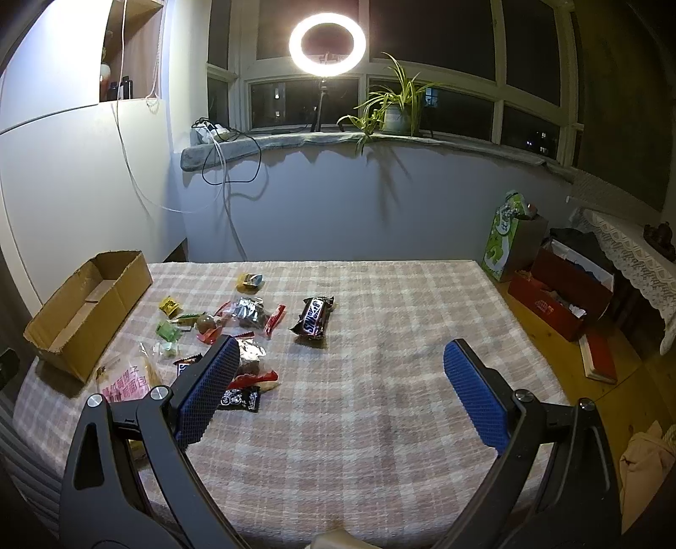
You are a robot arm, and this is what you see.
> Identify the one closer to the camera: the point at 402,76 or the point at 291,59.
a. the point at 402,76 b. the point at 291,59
a.
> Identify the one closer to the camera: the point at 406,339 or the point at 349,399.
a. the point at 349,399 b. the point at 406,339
a.
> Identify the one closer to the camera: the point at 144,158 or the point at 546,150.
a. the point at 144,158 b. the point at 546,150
a.
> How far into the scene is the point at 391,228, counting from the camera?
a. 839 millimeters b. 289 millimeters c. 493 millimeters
a.
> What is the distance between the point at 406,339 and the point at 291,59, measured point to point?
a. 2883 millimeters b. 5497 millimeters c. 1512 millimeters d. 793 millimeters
c.
